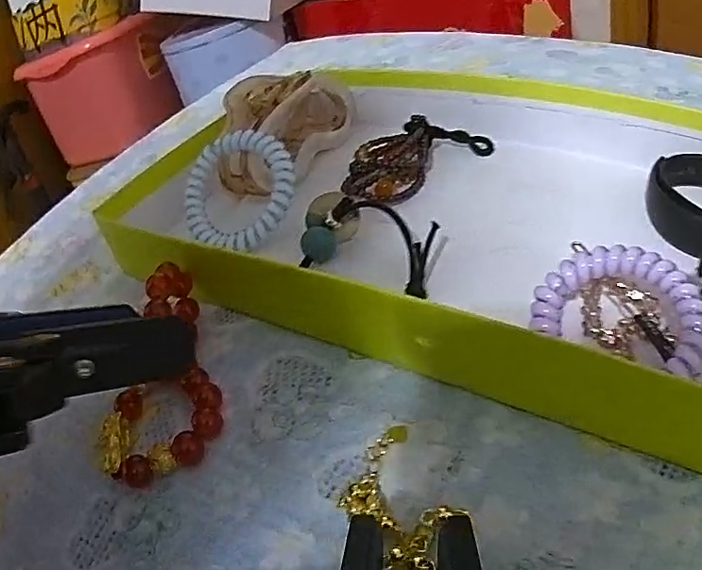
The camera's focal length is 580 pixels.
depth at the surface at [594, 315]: 16.5 centimeters
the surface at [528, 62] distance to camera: 35.8 centimeters
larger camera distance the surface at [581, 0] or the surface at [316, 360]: the surface at [581, 0]
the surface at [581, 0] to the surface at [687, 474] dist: 94.8 centimeters
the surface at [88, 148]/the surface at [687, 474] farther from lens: the surface at [88, 148]
